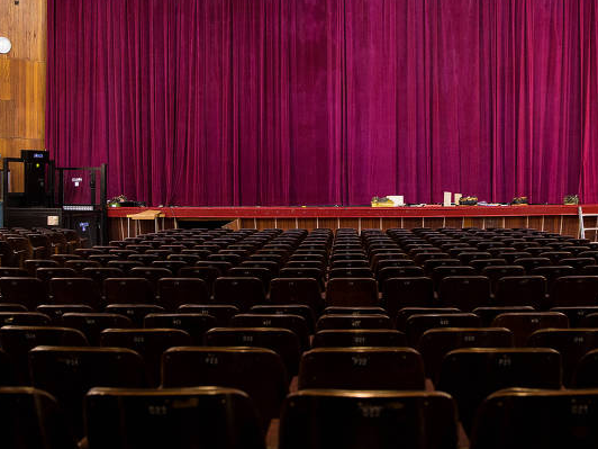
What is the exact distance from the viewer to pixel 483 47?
69.1 feet

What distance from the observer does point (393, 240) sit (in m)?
11.9

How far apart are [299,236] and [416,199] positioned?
969 centimetres

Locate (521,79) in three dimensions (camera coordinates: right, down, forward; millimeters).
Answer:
(6688, -4375, 20695)

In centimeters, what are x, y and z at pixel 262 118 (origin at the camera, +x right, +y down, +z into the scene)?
(-112, -326, 2175)

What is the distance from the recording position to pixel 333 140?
2139cm

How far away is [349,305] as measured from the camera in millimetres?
6087

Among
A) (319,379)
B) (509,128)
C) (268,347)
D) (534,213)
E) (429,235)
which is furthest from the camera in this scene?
(509,128)

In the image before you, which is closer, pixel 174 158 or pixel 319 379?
pixel 319 379

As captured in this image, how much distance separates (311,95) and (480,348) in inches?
746

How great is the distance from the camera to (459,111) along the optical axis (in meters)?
21.2

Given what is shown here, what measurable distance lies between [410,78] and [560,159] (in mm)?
5158

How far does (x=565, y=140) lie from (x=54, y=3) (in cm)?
1590

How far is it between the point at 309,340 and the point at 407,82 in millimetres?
17923

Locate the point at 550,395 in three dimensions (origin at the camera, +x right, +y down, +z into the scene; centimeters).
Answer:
(79, 54, 217)

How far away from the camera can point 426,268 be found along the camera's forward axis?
280 inches

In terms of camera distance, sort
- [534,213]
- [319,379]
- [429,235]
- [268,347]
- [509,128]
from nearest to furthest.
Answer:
1. [319,379]
2. [268,347]
3. [429,235]
4. [534,213]
5. [509,128]

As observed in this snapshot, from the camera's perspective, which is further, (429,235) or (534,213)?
(534,213)

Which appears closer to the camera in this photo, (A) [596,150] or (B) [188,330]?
(B) [188,330]

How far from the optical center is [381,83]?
21308 millimetres

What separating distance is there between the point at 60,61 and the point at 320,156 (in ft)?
27.3

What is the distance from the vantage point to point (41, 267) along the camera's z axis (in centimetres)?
745

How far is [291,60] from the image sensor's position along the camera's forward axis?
21652mm
